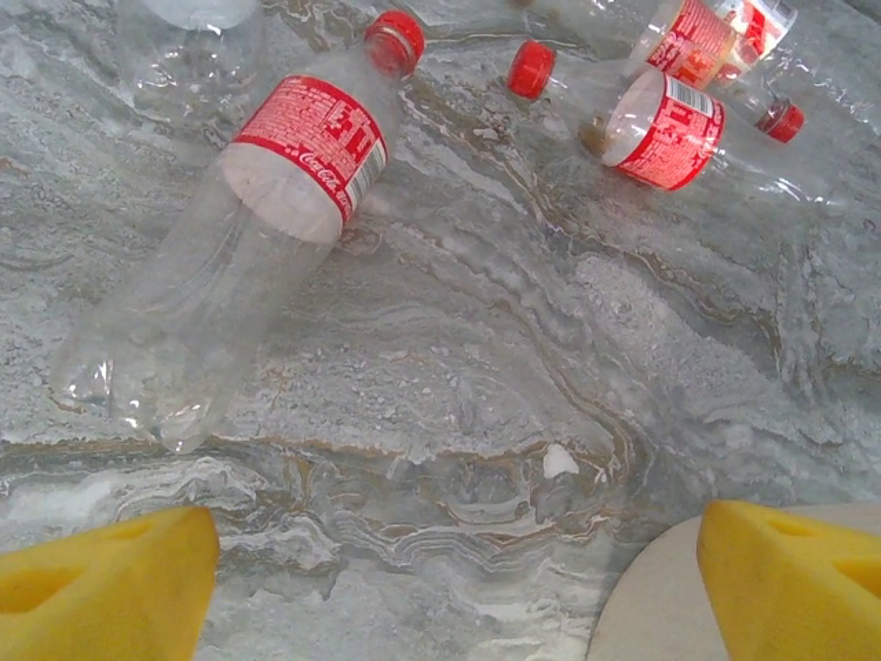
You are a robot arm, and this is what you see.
Input: Camera view: the bottle at (160, 357) left or right of the gripper?
(A) right
(B) left
Output: (B) left
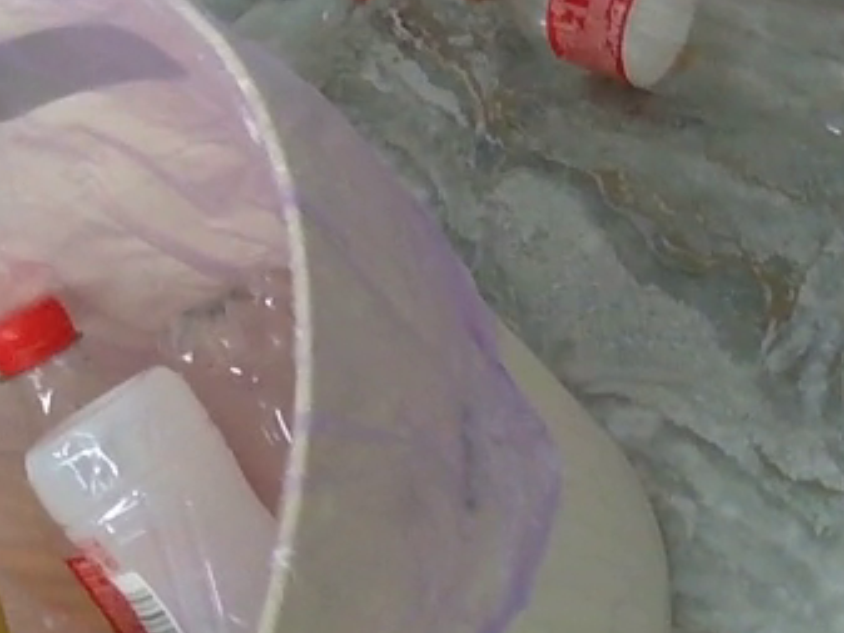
Input: Camera view: the bin at (21, 123) left or right of the gripper?
(A) right
(B) left
Output: (B) left
